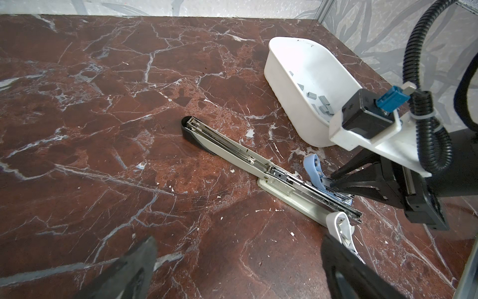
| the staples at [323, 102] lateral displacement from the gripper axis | 20.4 centimetres to the right |
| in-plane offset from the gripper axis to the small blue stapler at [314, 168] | 11.1 centimetres to the right, then 4.3 centimetres down |
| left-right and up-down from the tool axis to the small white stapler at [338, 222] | 13.0 centimetres to the right, then 8.7 centimetres down |
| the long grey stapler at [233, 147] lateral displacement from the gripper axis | 0.5 centimetres to the left |
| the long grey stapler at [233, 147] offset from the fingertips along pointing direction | 15.5 centimetres |
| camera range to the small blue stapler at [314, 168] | 23.9 centimetres |
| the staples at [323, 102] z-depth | 39.2 centimetres |
